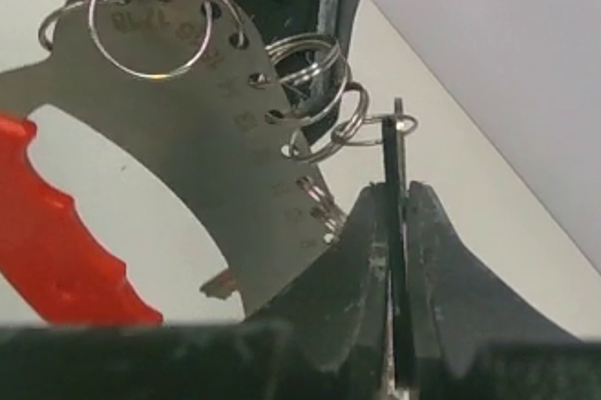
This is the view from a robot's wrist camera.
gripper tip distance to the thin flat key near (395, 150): 1 cm
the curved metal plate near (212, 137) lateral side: Left
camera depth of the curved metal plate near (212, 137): 15 cm
